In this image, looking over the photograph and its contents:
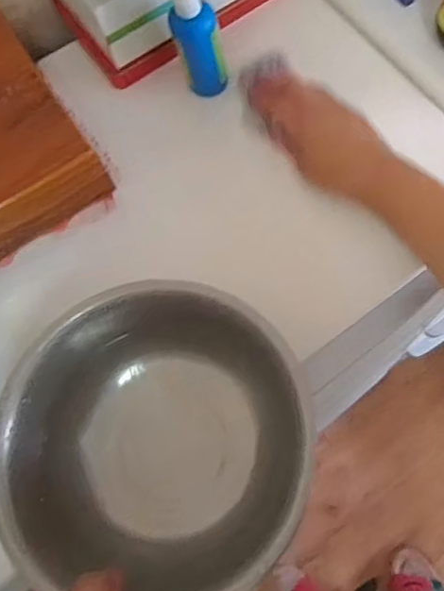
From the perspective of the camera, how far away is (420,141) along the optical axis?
1.859ft

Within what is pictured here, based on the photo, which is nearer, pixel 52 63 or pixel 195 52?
pixel 195 52

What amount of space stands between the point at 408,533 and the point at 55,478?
1.119 metres

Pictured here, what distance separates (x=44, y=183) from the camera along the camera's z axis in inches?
18.67

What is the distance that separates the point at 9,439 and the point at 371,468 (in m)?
1.112

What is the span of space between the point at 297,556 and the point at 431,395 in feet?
1.577

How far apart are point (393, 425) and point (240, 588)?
108.0cm

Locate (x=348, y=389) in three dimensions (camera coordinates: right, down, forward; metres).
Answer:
(0.256, 0.185, 1.135)

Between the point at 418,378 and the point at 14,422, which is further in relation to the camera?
the point at 418,378

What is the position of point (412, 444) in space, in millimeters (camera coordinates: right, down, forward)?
(452, 347, 1332)

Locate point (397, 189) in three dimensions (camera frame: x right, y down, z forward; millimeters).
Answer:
(138, -84, 431)

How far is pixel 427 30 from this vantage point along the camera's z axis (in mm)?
543

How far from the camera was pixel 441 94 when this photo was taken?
20.53 inches

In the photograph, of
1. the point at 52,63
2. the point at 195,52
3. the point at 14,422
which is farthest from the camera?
the point at 52,63

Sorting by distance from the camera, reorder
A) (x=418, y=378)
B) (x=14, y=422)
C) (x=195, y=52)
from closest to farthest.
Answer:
1. (x=14, y=422)
2. (x=195, y=52)
3. (x=418, y=378)

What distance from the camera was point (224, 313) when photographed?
15.74 inches

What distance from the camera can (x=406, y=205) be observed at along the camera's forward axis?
1.401ft

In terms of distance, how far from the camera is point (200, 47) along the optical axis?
0.475 m

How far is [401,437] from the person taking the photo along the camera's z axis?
1337mm

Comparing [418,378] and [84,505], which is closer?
[84,505]

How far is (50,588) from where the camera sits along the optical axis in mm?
362

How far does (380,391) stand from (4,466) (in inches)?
43.40

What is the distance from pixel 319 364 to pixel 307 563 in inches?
38.51
